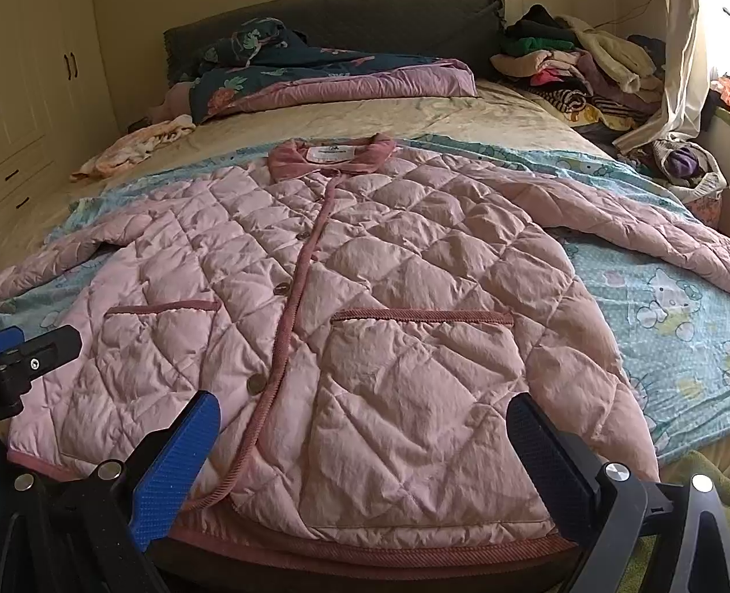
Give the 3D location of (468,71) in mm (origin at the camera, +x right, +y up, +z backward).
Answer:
(432, 938, -1213)

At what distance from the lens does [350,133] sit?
82.5cm

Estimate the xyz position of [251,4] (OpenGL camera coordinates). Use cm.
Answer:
(-72.8, 189.0, -161.5)

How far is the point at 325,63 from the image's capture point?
4.293 feet

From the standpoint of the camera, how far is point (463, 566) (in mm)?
151

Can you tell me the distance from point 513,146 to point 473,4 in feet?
5.21

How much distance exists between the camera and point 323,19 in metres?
1.59

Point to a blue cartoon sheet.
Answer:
(701,335)

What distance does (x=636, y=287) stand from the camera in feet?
0.99

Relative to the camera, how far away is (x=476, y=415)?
0.655 ft

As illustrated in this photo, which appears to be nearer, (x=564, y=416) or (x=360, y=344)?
(x=564, y=416)

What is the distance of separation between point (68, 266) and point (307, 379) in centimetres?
48.6

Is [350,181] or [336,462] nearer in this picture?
[336,462]

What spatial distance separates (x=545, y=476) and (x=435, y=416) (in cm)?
12.3

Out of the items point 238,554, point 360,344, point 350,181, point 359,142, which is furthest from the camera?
point 359,142

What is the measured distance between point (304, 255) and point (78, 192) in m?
1.05

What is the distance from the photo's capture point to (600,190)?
43.5cm

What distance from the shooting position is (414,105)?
1.07m
